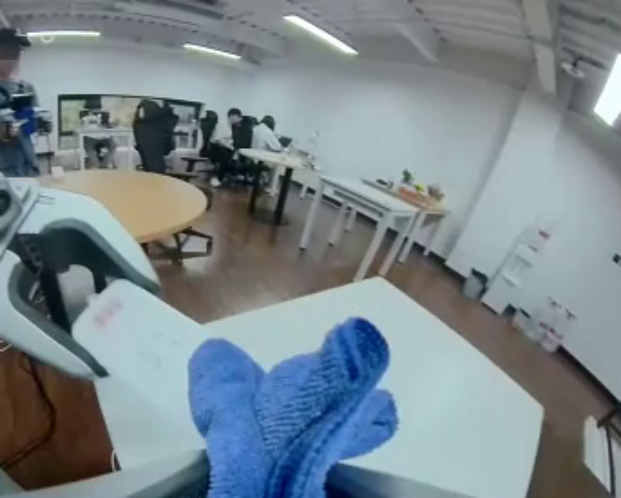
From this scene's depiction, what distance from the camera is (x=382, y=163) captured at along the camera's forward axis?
4270mm

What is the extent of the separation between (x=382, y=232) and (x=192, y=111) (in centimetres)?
526.9

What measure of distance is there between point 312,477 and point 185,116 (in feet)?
21.950

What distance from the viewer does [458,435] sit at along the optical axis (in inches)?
15.09

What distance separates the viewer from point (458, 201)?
363.8cm

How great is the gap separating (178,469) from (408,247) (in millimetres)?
3603

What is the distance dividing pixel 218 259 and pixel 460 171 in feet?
10.862

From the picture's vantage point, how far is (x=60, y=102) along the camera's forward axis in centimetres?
392.1

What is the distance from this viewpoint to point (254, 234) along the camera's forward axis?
2.954 m

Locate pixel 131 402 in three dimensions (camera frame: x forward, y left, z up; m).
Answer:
(0.268, 0.234, -0.193)

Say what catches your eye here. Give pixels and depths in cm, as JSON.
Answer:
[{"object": "strip", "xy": [138, 334], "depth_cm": 13.7}, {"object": "cloth", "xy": [274, 459], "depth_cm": 6.7}]

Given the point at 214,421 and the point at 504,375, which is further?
the point at 504,375

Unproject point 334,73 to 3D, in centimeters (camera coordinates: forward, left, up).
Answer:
(459.2, -46.7, 305.4)

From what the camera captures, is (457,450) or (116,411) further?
(457,450)

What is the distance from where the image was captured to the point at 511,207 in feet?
10.050

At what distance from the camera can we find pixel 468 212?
3575mm

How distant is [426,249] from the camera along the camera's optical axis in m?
3.924

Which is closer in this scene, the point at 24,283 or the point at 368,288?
the point at 24,283
